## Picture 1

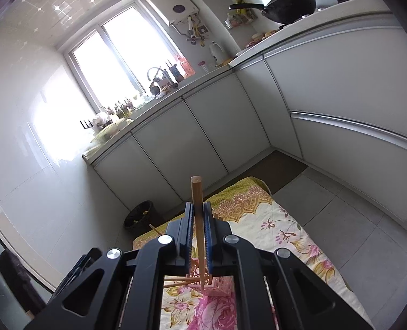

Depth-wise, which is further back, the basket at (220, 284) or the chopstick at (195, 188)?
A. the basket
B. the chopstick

A

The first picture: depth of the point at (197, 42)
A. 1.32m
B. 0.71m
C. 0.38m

A

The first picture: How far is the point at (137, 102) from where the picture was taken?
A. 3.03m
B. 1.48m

B

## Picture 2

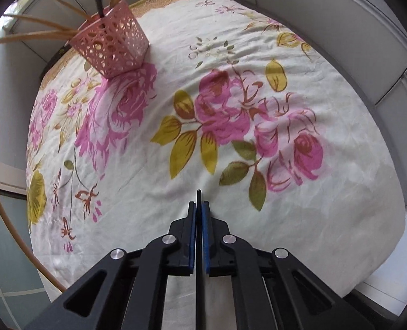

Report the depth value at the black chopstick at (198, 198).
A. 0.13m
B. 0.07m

A

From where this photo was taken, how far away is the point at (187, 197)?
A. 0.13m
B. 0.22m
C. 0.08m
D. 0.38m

A

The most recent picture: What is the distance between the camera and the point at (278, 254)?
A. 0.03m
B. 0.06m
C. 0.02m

B

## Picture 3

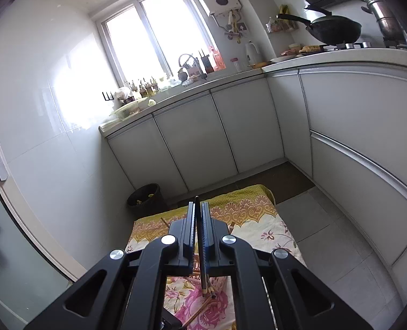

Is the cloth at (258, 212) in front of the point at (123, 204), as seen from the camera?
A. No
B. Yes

B

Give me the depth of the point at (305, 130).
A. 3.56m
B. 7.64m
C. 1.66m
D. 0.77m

D

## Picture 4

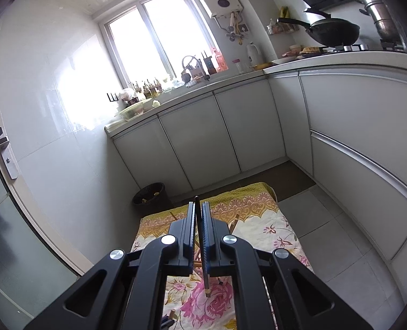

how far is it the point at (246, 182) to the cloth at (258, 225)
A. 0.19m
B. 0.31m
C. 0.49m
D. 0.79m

D

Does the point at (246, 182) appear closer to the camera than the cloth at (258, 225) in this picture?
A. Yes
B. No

B

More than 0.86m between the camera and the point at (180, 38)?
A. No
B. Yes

B

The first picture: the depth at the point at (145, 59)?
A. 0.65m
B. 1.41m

B

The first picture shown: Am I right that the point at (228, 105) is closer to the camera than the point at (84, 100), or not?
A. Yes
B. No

A

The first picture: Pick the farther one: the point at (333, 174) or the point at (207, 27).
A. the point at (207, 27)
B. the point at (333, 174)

A

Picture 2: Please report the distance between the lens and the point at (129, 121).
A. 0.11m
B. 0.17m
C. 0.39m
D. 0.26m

B

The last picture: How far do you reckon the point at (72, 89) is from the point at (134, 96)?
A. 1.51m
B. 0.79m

B

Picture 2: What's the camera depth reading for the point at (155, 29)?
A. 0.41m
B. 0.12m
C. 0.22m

C

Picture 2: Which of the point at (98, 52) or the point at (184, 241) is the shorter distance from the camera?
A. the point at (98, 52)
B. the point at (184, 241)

B

